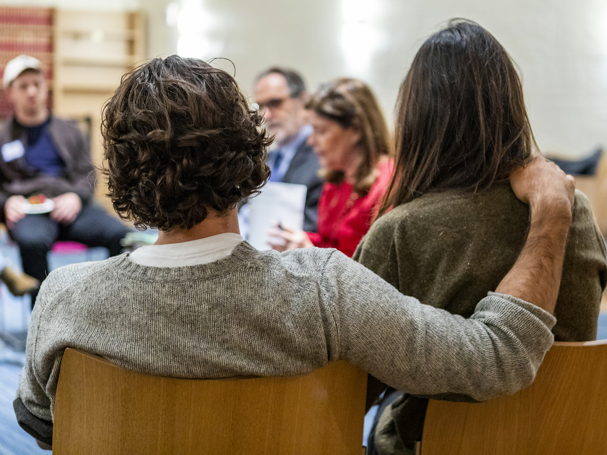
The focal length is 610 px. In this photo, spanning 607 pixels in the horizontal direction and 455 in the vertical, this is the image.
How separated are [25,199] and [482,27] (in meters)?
3.27

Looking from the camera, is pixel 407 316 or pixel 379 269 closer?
pixel 407 316

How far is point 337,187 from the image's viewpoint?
241 cm

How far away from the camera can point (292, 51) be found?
20.2ft

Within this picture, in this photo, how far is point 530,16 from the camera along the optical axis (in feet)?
14.2

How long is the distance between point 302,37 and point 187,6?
2.32 m

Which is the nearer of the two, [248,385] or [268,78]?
[248,385]

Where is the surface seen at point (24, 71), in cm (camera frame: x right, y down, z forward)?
(-177, -99, 386)

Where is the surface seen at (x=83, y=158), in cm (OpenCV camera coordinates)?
(-145, -45, 400)

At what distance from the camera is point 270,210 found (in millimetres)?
2105

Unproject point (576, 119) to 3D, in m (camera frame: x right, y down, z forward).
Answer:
(1.96, -0.78, 4.34)

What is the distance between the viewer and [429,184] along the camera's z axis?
120 centimetres

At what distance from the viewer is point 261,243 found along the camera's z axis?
83.5 inches

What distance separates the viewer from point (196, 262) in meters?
0.89

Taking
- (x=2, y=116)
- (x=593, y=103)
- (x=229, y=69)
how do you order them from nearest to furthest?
1. (x=229, y=69)
2. (x=593, y=103)
3. (x=2, y=116)

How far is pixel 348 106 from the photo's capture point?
7.77 ft

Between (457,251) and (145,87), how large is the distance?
0.62 meters

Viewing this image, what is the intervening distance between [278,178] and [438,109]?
2174 millimetres

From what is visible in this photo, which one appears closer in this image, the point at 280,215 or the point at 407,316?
the point at 407,316

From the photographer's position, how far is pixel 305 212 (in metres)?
2.79

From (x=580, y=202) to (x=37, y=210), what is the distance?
3206 millimetres

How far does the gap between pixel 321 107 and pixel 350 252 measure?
0.62m

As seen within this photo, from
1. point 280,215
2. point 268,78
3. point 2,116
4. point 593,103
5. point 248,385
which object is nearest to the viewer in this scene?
point 248,385
